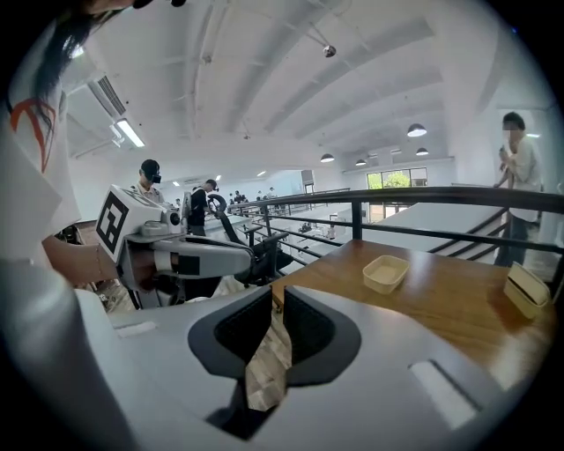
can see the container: Yes.
